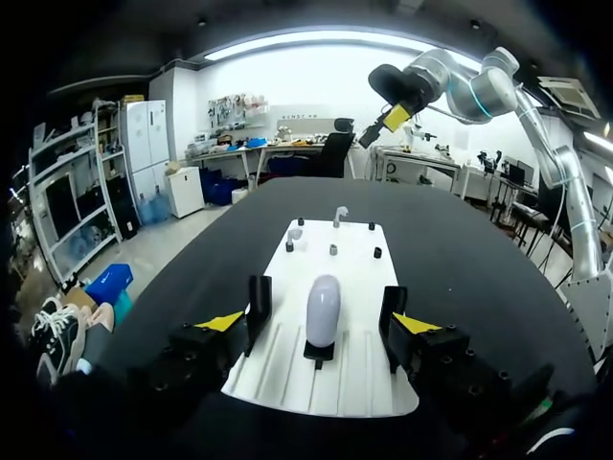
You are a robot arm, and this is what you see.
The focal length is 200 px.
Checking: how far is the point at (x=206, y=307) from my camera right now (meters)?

0.19 m

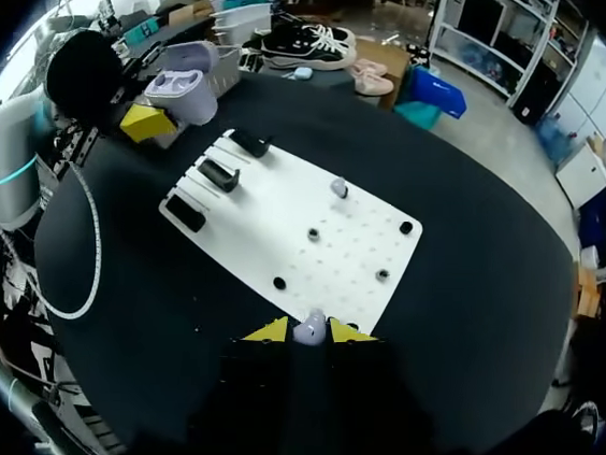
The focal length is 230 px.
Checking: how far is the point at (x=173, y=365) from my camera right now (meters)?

0.19 m

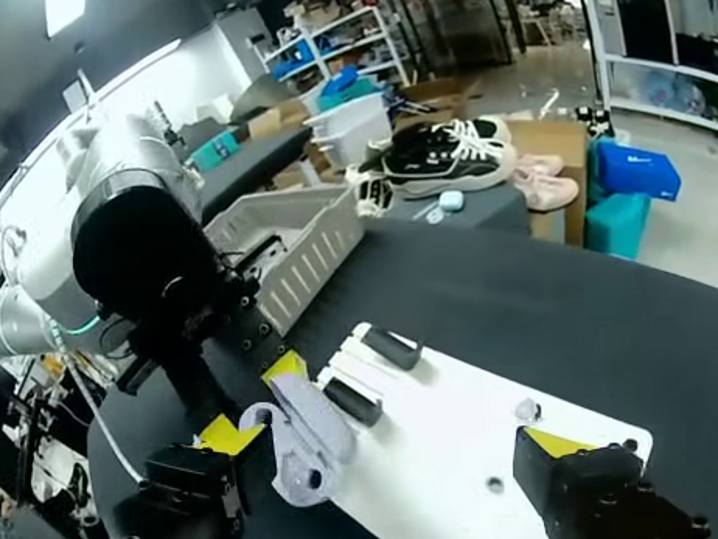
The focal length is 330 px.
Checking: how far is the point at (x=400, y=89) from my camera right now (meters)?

2.75 m

